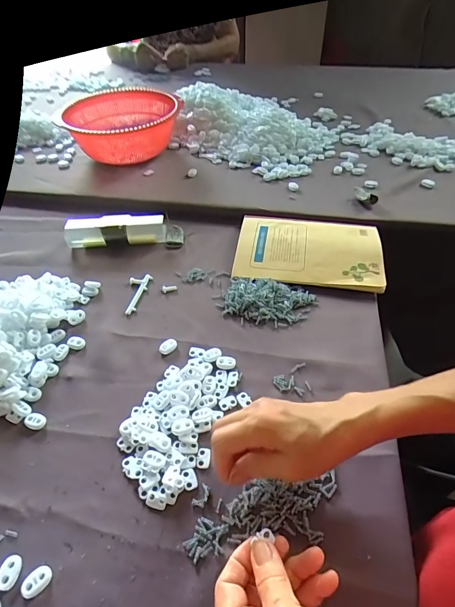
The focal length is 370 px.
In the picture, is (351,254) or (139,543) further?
(351,254)

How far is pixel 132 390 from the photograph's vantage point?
411mm

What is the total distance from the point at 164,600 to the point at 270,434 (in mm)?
151

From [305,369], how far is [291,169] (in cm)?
44.9

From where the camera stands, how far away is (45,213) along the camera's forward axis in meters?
0.67

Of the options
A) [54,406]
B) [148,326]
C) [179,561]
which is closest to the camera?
[179,561]

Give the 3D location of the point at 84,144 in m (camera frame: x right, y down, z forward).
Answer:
(-0.286, -0.317, 0.733)

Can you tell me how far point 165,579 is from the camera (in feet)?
0.95

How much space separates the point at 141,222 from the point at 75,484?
379mm

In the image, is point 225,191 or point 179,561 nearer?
point 179,561

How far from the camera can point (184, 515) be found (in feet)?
1.06

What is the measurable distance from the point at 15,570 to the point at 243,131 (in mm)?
789

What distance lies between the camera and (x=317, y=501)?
325mm

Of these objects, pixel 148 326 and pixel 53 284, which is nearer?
pixel 148 326

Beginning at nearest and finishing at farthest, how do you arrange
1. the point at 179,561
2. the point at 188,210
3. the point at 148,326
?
the point at 179,561 → the point at 148,326 → the point at 188,210

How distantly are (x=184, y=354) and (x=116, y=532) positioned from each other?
0.19m

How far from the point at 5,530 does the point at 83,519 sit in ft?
0.22

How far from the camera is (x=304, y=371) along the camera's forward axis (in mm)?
420

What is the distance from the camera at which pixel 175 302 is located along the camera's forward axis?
1.650ft

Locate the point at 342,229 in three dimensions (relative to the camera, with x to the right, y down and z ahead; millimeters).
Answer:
(180, -116, 578)

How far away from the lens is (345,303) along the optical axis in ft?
1.62

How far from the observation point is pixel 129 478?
34.4 centimetres

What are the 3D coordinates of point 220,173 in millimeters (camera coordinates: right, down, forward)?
(-15, -260, 735)
